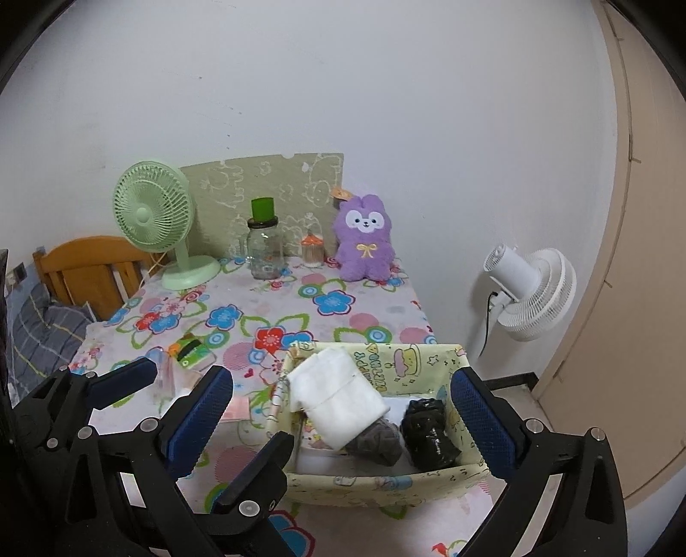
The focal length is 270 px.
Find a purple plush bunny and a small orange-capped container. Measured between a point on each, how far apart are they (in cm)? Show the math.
Purple plush bunny: at (365, 240), depth ≈ 58.7 cm
Small orange-capped container: at (312, 251), depth ≈ 64.1 cm
Offset in the image plane ≈ 12.5 cm
Depth offset = 64.1 - 58.7 = 5.4 cm
Straight-line distance = sqrt(offset in the image plane^2 + depth offset^2) = sqrt(12.5^2 + 5.4^2) = 13.6 cm
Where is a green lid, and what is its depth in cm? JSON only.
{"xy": [263, 209], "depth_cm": 53.8}
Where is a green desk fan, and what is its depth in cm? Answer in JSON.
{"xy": [159, 219], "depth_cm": 43.4}
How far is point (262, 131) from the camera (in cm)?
55.5
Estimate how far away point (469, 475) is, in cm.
15.2
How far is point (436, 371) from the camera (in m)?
0.290
